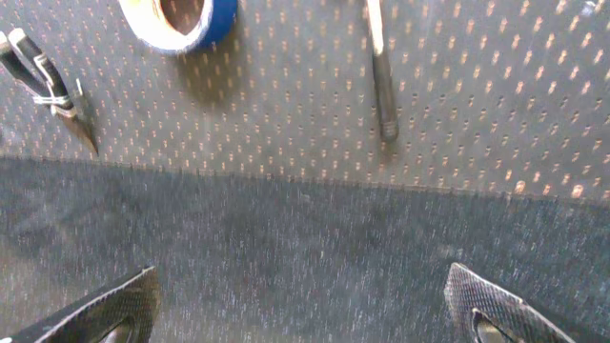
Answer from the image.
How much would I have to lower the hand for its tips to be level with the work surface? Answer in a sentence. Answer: I'd estimate 14.1 cm.
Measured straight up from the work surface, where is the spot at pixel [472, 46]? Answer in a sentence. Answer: Its height is 15.2 cm.
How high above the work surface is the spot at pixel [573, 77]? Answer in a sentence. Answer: Its height is 12.7 cm.
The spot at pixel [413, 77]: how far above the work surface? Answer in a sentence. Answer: It's 12.5 cm up.
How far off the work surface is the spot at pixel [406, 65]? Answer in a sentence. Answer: Its height is 13.6 cm.
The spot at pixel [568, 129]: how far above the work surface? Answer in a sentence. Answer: Its height is 8.0 cm.
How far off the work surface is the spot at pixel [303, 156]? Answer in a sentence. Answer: It's 3.3 cm up.
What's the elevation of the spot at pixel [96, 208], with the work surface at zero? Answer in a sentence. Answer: It's 0.0 cm up.
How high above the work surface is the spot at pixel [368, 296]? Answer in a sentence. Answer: Its height is 0.0 cm.
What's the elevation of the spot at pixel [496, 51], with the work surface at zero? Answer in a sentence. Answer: It's 14.8 cm up.
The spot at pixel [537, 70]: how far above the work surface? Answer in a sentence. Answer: Its height is 13.3 cm.
